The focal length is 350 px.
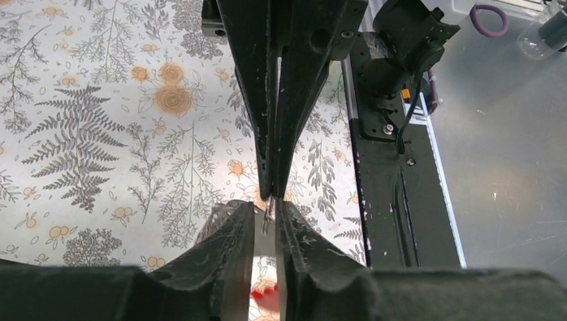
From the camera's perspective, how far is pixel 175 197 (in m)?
0.371

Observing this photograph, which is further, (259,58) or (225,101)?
(225,101)

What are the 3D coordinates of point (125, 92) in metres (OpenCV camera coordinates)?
(-0.191, -0.082, 0.413)

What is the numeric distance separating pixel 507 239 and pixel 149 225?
0.447m

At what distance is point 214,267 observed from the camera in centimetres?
7.8

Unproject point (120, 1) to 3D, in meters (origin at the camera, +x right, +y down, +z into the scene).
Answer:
(-0.227, -0.222, 0.476)

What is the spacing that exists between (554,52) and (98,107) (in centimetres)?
83.4

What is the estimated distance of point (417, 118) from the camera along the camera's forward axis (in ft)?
1.712

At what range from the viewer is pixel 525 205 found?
19.82 inches

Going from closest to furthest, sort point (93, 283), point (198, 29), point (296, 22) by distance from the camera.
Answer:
point (93, 283), point (296, 22), point (198, 29)

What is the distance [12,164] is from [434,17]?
468 mm

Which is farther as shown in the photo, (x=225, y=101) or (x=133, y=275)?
(x=225, y=101)

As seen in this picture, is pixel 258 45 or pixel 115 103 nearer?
pixel 258 45

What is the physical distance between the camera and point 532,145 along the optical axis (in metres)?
0.568

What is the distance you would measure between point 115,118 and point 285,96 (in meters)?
0.321

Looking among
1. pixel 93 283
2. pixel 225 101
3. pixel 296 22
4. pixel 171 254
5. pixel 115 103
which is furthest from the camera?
pixel 225 101

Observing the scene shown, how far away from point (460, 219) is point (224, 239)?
1.443 ft

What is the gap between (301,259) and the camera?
0.083m

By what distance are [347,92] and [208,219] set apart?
0.911 ft

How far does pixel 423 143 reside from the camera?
0.502 metres

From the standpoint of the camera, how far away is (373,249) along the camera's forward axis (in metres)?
0.407

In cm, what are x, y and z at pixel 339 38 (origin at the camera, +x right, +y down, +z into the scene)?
(2.7, -5.8, 16.8)

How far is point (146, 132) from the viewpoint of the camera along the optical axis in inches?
15.57
